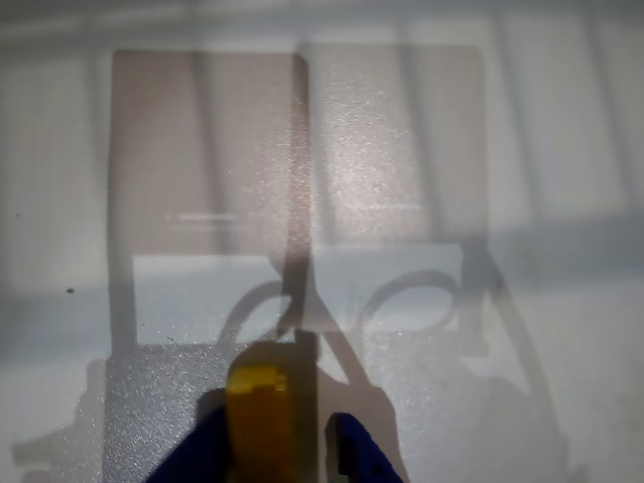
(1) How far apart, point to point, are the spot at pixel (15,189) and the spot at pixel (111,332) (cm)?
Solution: 5.8 cm
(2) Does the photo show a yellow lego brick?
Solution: yes
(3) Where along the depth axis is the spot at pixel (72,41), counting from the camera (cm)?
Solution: 12.0 cm
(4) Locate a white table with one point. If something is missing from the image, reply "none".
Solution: (584,332)
